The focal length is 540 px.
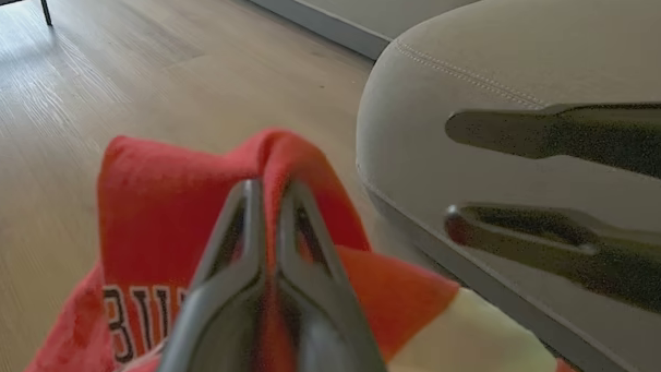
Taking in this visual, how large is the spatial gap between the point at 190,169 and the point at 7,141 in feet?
3.803

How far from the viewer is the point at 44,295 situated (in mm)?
783

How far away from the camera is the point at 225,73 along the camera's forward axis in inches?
52.49

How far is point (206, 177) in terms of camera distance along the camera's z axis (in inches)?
4.70

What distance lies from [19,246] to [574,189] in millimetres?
818

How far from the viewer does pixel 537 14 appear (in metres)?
0.680

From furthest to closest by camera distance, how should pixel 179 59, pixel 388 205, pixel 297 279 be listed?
pixel 179 59, pixel 388 205, pixel 297 279

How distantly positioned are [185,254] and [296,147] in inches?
1.68

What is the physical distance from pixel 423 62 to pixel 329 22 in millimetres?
776

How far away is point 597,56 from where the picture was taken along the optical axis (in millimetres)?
601

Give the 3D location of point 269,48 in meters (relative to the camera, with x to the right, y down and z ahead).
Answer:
(-0.172, -0.385, 1.453)

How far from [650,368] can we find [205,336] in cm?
62.3

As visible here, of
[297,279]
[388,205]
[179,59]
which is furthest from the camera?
[179,59]

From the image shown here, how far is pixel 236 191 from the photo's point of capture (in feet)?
0.333

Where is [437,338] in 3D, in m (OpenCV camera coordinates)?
(0.025, 0.036, 0.134)

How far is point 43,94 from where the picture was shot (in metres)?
1.227

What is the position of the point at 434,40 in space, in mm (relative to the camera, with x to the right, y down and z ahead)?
(131, -186, 677)

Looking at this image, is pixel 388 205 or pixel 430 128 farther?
pixel 388 205

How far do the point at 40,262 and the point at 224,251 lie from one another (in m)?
0.868

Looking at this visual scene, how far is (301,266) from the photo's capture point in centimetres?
8.7

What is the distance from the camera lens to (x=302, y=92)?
1272mm

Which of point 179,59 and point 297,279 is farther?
point 179,59
